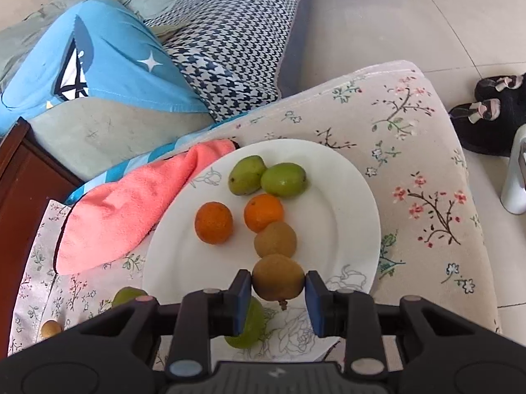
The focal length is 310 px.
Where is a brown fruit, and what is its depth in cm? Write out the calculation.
Pixel: (276, 275)
Edges: (265, 299), (290, 259)
Apparent span = √((290 − 265)² + (299 − 259)²) = 47 px
Actual span ≈ 2.2 cm
Depth = focal length × actual span ÷ apparent span = 310 × 2.2 ÷ 47 = 14.5 cm
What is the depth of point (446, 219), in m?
0.18
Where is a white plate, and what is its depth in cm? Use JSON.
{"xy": [334, 219], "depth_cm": 21.4}
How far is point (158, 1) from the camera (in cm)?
85.2
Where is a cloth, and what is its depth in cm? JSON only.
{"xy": [109, 222], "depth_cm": 31.8}
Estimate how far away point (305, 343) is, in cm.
17.1
